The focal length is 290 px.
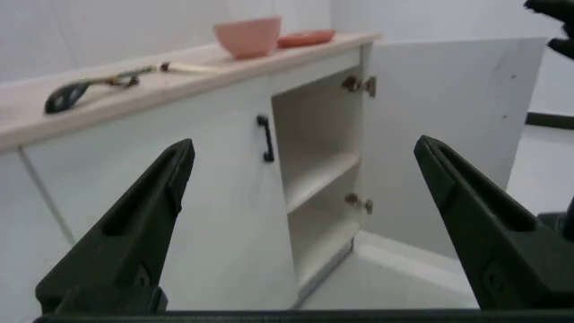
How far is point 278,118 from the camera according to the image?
3.802 ft

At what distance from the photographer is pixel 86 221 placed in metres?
0.402

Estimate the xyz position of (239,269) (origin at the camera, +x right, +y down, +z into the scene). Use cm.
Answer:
(-10.9, 23.8, 64.7)

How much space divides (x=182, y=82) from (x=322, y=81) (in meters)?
0.560

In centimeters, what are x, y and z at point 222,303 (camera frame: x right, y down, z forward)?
(-14.2, 30.8, 63.1)

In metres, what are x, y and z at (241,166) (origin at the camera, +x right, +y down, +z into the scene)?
(-0.093, 0.007, 0.588)

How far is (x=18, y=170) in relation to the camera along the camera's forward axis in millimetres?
338

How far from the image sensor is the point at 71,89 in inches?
14.91

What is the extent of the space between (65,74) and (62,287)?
96.0 cm

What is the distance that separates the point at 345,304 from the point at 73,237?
790mm

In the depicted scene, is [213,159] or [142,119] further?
[213,159]

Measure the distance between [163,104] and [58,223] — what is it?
21.3 cm

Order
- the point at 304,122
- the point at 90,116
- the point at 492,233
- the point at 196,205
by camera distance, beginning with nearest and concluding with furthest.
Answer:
the point at 492,233
the point at 90,116
the point at 196,205
the point at 304,122

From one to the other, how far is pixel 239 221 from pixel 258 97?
0.260 meters

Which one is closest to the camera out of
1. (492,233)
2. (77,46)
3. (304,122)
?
(492,233)

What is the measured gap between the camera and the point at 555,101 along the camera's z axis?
63.51 inches

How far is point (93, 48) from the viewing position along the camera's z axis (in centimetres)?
85.0

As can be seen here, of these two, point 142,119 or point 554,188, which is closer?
point 142,119

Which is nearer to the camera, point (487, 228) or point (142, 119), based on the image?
point (487, 228)

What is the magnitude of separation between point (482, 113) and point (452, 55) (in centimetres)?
16.2

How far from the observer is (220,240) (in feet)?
1.927

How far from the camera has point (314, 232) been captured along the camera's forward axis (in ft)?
3.452

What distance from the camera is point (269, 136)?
602 millimetres
